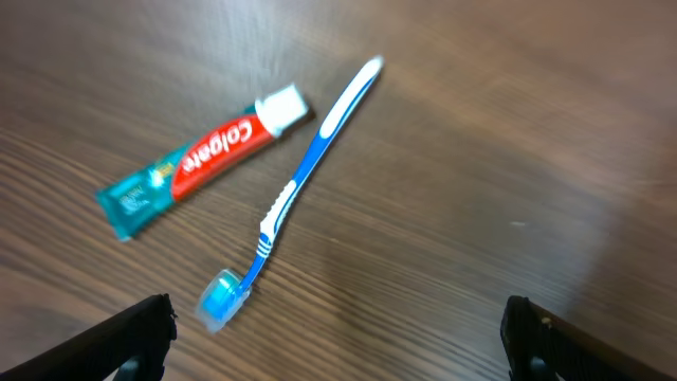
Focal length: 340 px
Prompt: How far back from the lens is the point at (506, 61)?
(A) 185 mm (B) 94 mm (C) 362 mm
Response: A

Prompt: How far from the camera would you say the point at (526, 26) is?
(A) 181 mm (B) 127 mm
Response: A

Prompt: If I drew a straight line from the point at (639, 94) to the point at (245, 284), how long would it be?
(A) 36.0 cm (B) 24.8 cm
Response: B

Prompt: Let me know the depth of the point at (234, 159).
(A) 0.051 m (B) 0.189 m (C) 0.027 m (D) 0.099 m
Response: B

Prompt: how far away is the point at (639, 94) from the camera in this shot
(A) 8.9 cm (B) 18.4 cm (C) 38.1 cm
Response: B

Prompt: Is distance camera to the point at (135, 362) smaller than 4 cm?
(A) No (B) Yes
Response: A

